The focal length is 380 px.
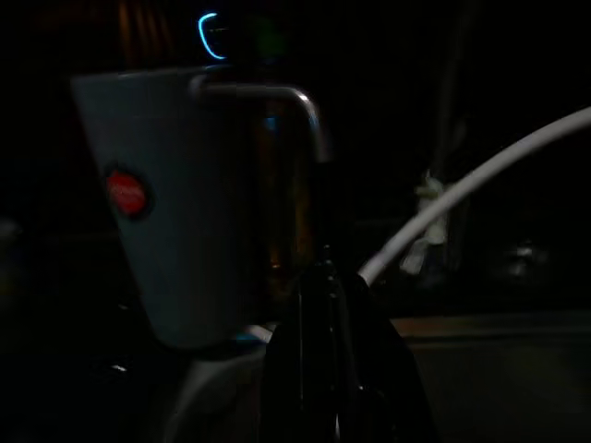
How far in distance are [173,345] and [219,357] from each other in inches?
1.80

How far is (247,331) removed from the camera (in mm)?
367

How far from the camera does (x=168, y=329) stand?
344 millimetres

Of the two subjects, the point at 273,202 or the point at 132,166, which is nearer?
the point at 132,166

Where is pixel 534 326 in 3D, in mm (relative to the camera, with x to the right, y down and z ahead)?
(236, 116, 357)

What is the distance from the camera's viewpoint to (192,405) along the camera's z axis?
32.4 centimetres

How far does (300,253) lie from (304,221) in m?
0.034

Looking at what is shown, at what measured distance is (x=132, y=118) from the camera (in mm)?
261

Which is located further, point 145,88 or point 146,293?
point 146,293

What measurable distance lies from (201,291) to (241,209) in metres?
0.082

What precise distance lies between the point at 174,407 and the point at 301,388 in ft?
0.992

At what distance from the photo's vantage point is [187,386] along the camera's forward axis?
0.331 m

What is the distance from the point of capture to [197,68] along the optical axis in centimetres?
26.0

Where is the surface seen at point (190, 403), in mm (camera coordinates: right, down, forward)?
(-93, 174, 324)

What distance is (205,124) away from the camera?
0.902ft

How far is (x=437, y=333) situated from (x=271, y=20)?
1.127 feet

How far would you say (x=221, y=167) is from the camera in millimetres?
295

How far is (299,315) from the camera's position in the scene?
0.271ft

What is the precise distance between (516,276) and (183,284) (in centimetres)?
34.8

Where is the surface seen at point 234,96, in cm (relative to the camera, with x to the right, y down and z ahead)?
(-4.7, -8.7, 28.4)

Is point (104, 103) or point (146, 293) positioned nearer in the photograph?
point (104, 103)
